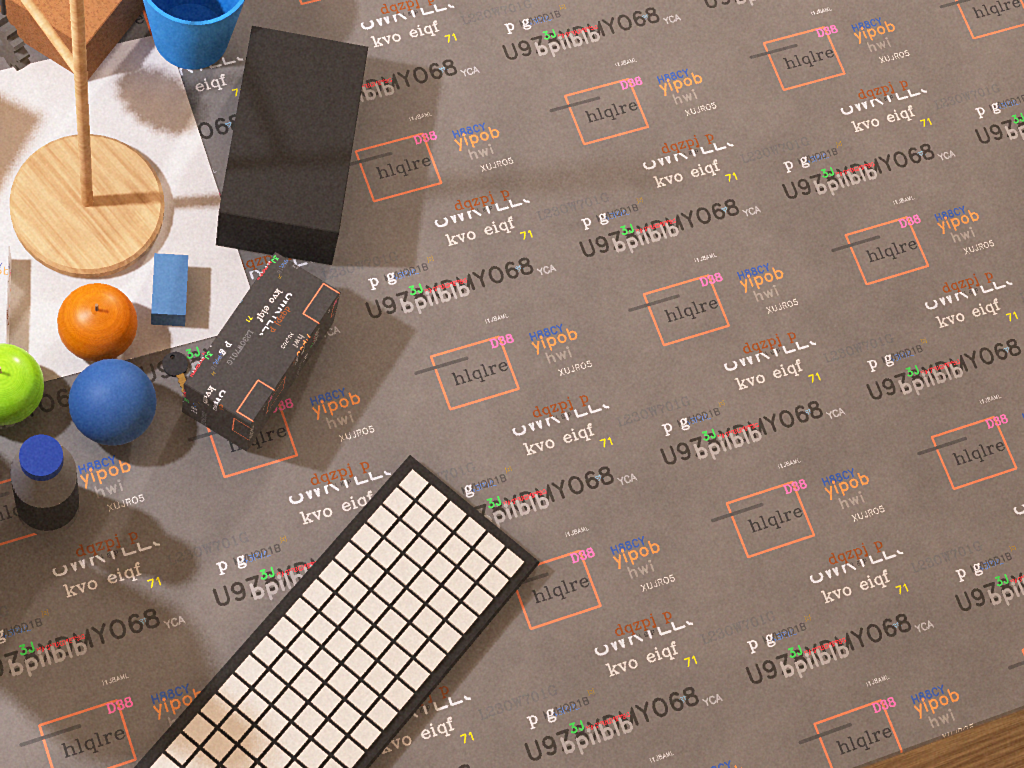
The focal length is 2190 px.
Quick sanity check: pixel <529, 232> more than 0.8 m out from the camera? Return a boolean.
=> True
I'd like the distance from the camera to pixel <679, 199>. (in m) Round it.
=> Approximately 1.8 m
Depth of the keyboard at <355, 637> from the viewer in m? Round it.
=> Approximately 1.6 m
Tell me the distance from the viewpoint to pixel <493, 172>. (in m) Round it.
=> Approximately 1.8 m
is the block at <169, 289> closer than 2 m to the camera
Return a boolean.
=> True
